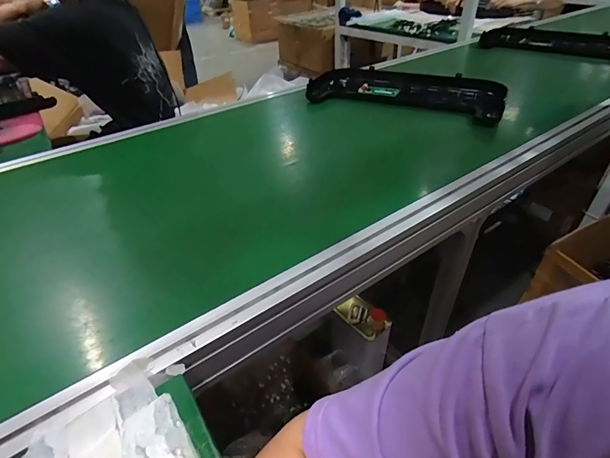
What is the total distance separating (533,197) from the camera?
1460 mm

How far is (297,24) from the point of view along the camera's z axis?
212.3cm

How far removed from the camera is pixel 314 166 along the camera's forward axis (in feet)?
3.432

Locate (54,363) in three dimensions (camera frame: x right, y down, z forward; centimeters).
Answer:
(-41.2, 22.1, 58.3)

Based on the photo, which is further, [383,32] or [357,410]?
[383,32]

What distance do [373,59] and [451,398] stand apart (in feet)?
6.943

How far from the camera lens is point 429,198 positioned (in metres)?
0.589

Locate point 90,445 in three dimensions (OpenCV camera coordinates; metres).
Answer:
(-0.185, 0.187, 0.306)

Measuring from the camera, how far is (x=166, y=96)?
3.691ft

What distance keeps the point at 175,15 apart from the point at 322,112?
5.706ft

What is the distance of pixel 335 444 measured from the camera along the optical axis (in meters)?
0.235

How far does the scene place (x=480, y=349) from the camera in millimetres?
196

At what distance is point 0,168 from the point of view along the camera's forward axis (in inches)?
27.19

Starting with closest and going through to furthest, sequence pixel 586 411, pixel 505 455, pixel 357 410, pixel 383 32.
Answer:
pixel 586 411
pixel 505 455
pixel 357 410
pixel 383 32

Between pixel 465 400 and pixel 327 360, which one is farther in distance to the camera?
pixel 327 360

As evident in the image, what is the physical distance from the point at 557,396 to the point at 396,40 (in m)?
1.816

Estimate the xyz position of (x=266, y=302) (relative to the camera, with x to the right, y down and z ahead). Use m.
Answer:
(-0.049, 0.093, 0.448)

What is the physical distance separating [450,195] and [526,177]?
22.6 centimetres

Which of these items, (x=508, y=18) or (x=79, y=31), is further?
(x=508, y=18)

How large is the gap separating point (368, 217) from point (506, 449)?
0.931 m

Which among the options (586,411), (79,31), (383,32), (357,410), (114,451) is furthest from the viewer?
(383,32)

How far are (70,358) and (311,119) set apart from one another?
30.12 inches

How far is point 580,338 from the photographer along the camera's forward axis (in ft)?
0.523
